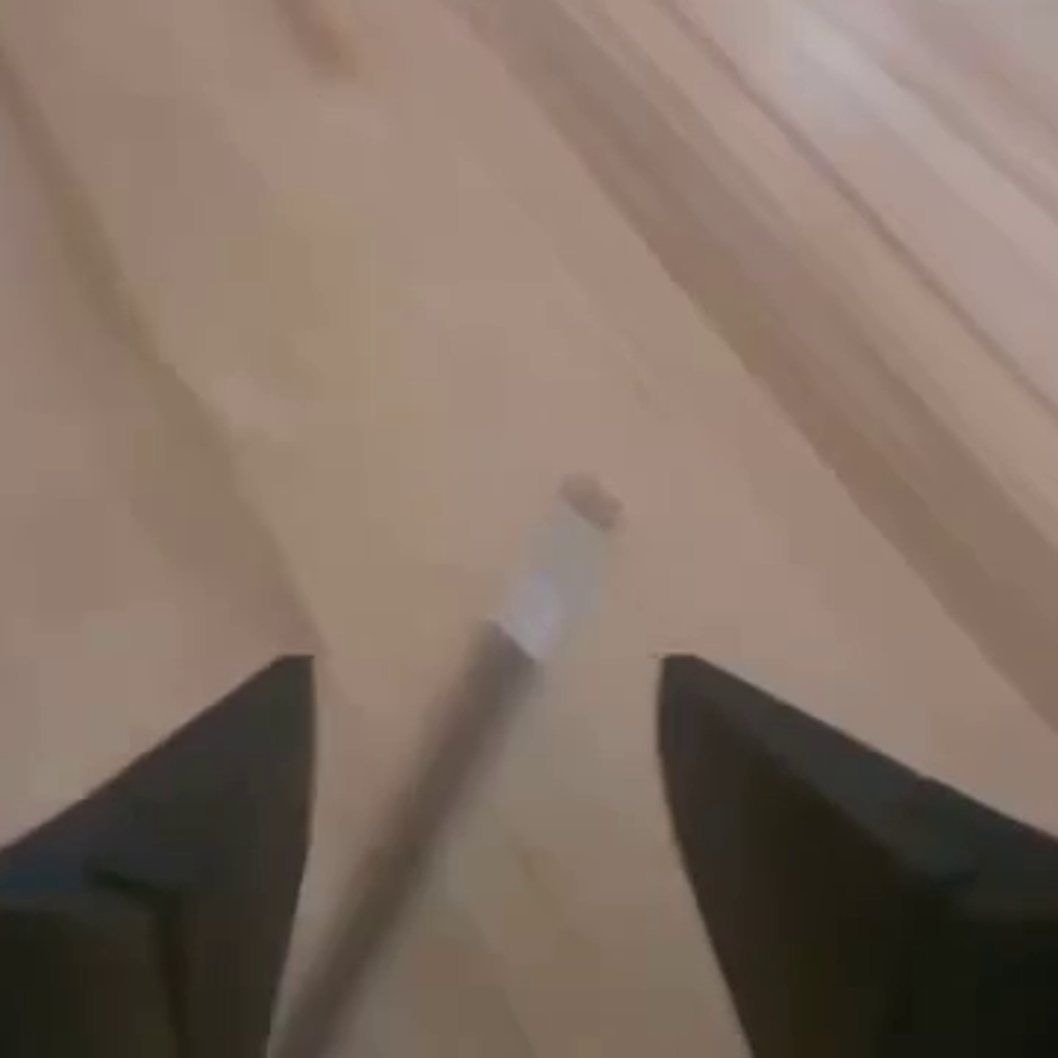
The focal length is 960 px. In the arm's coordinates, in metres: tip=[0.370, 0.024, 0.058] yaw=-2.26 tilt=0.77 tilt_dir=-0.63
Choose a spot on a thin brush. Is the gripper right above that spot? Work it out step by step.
Thin brush: pixel (489, 683)
Spot straight below the gripper: (483, 793)
Gap right in the image ≈ 0.001 m
Gap up in the image ≈ 0.020 m
Image right, in the arm's axes = (cos(yaw), sin(yaw)) = (cos(-2.26), sin(-2.26)) = (-0.636, -0.772)
Image up, in the arm's axes = (-sin(yaw), cos(yaw)) = (0.772, -0.636)
Move = gap right · image right + gap up · image up = 0.001 · (-0.636, -0.772) + 0.020 · (0.772, -0.636) = (0.015, -0.013) m
Goal = tip + move = (0.370, 0.024) + (0.015, -0.013) = (0.385, 0.011) m
Distance to move = √(0.015² + (-0.013)²) = 0.01985 m
Lined up (within 0.02 m)? 0.01985 < 0.02, so yes
